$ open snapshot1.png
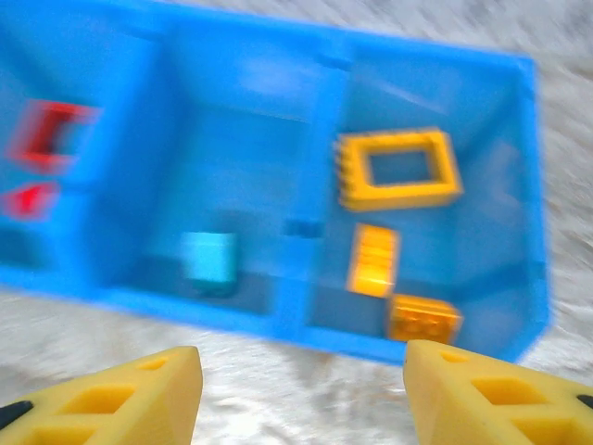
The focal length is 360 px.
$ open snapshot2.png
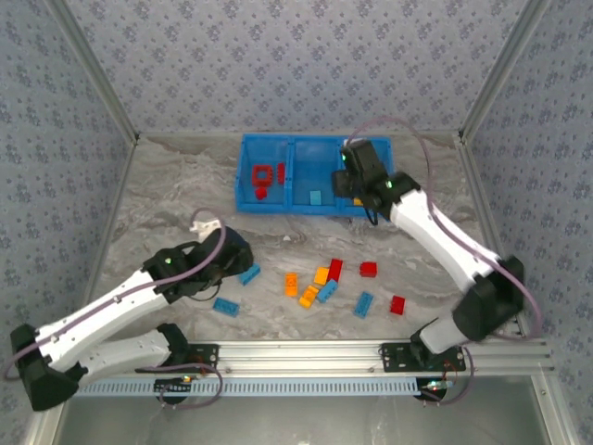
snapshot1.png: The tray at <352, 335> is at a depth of 25.7 cm.
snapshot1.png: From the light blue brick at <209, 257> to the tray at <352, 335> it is 12.6 cm.
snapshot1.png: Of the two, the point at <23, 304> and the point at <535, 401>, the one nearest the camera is the point at <535, 401>.
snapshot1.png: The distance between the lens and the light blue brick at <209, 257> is 28.8 cm.
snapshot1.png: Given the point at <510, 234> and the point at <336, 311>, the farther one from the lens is the point at <336, 311>.
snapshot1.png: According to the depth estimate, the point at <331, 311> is 31.4 cm from the camera.
